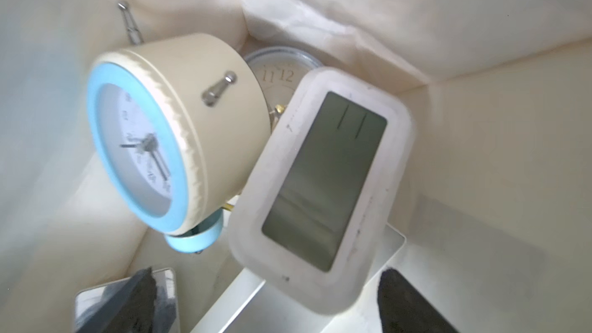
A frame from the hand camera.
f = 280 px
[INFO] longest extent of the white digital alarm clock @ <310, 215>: 0.09 meters.
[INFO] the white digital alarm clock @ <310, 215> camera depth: 0.11 meters.
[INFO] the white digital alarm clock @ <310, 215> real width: 0.05 meters.
